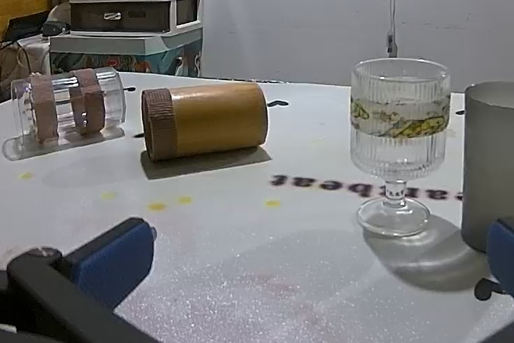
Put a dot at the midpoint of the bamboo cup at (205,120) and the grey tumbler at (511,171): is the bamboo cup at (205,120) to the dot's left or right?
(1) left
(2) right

(1) left

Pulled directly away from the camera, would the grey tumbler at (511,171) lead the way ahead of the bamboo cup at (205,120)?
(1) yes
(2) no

(2) no

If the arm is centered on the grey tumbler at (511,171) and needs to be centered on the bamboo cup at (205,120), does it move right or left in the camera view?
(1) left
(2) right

(1) left

